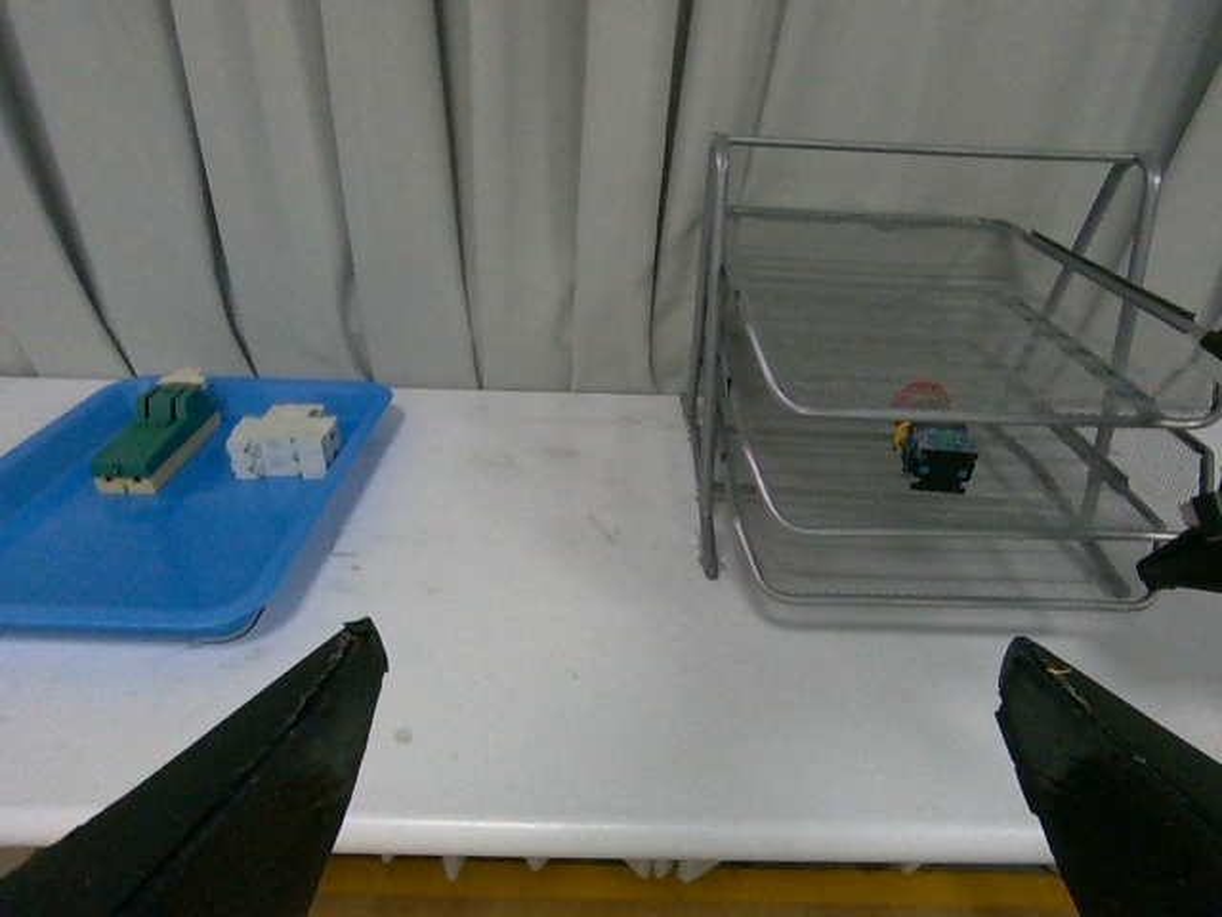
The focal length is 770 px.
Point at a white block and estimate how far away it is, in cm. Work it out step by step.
Position in the image: (283, 446)
Edge pixels: (228, 442), (340, 442)
Size in the image = 340 - 228 = 112 px
Real size ≈ 8.3 cm
Depth = focal length * real size / size in the image = 770 * 8.3 / 112 = 57.1 cm
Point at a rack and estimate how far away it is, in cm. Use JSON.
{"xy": [917, 308], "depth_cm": 68.2}
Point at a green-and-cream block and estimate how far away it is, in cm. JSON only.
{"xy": [159, 432], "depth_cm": 61.0}
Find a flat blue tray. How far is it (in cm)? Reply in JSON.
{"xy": [174, 537], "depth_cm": 53.9}
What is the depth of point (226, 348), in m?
0.72
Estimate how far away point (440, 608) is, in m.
0.48
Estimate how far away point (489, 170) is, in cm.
61.4
